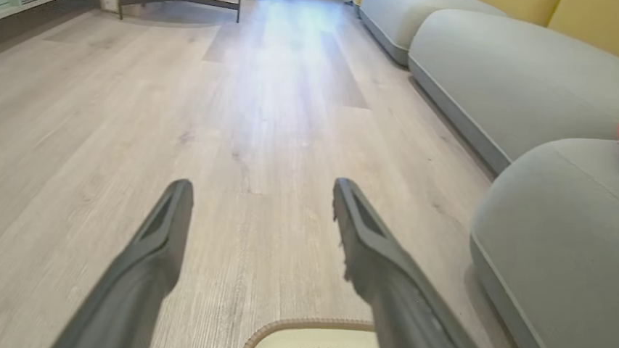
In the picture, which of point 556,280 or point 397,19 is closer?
point 556,280

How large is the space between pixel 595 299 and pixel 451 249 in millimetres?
386

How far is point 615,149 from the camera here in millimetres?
595

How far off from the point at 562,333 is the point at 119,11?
2.242 meters

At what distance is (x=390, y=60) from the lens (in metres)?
2.054

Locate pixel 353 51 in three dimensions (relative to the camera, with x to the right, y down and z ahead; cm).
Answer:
(25.1, -72.0, 206.6)

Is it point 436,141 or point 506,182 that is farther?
point 436,141

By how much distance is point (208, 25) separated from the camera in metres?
2.046

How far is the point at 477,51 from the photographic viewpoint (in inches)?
49.40

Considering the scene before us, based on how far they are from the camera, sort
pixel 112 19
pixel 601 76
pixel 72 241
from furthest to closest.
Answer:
pixel 112 19 → pixel 601 76 → pixel 72 241

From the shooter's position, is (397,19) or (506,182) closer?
(506,182)

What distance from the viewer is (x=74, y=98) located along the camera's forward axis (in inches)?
42.96

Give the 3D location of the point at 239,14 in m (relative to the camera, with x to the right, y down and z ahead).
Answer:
(-0.459, -1.047, 2.208)

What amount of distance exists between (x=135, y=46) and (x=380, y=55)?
53.37 inches

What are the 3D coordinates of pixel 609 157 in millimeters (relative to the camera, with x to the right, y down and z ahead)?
(457, -26, 572)

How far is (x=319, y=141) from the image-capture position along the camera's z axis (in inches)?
45.71

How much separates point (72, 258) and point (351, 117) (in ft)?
3.315

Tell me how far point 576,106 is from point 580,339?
587mm

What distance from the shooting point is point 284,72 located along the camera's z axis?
1.605m

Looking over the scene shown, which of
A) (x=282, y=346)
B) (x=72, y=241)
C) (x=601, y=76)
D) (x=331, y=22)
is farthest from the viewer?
(x=331, y=22)

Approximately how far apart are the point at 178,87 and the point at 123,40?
23.59 inches

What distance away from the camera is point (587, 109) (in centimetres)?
83.6

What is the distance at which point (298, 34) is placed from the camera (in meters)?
2.204
